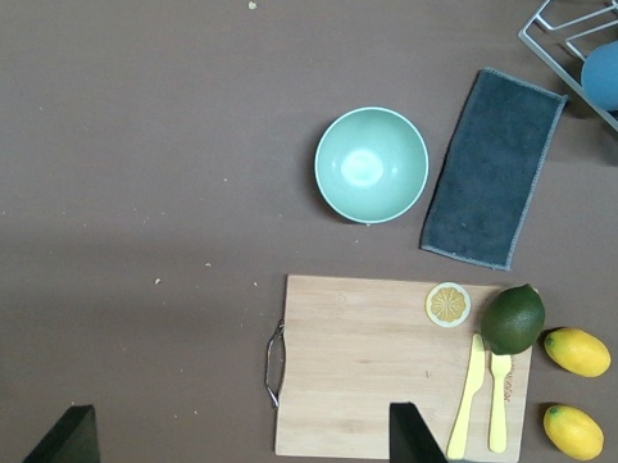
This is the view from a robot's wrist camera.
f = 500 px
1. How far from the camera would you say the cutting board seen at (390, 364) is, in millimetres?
The depth is 644 mm.
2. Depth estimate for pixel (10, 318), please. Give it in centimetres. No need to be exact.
Depth: 59 cm.
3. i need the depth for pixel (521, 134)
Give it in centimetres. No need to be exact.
Around 64 cm.
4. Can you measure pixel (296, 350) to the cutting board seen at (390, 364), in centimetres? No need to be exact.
Roughly 12 cm in a straight line.
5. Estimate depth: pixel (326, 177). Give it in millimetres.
Estimated at 602 mm.
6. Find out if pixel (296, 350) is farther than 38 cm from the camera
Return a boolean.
true
